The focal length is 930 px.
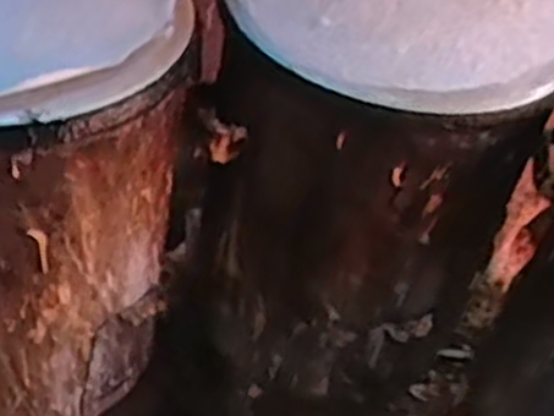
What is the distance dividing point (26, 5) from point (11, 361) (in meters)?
0.41

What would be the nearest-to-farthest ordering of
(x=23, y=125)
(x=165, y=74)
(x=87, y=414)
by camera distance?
1. (x=23, y=125)
2. (x=165, y=74)
3. (x=87, y=414)

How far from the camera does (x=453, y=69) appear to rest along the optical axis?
91.4 centimetres

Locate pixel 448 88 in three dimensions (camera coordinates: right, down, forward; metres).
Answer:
(0.161, -0.112, 0.909)

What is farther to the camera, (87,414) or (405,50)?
(87,414)

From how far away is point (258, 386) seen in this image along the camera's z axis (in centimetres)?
125.0

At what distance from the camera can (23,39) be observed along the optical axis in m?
0.84

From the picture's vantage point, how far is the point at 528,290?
3.968ft

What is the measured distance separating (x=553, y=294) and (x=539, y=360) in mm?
87

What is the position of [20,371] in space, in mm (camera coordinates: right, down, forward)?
(-296, 188, 1049)

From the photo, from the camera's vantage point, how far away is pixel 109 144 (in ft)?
2.85

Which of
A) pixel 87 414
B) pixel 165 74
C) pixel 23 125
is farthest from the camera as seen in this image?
pixel 87 414

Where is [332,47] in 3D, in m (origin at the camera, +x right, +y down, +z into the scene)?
(0.053, -0.158, 0.933)

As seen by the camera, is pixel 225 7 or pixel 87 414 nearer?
pixel 225 7

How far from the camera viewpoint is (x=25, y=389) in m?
1.08

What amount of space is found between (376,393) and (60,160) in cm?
58.4

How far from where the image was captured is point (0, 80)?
0.81 meters

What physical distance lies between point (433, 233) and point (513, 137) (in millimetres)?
137

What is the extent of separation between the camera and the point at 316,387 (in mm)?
1221

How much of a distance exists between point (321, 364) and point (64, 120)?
53.2cm

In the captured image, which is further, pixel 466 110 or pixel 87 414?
pixel 87 414

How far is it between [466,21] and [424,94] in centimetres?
10.3

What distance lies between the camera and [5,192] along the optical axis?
33.74 inches
